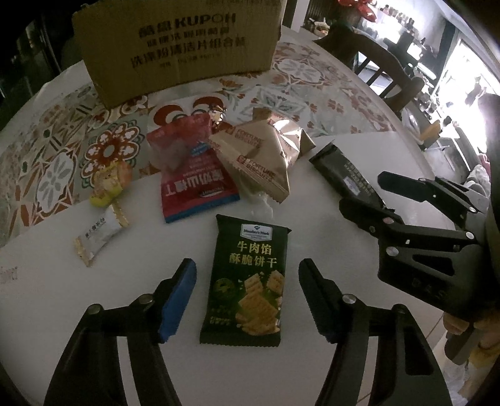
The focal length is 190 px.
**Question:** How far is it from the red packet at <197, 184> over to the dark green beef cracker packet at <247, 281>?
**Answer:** My estimate is 2.9 in.

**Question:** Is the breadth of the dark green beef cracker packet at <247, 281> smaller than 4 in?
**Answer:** Yes

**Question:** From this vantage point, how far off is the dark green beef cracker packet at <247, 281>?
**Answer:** Estimated at 4.4 in.

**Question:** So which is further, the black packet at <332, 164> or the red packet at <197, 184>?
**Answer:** That's the black packet.

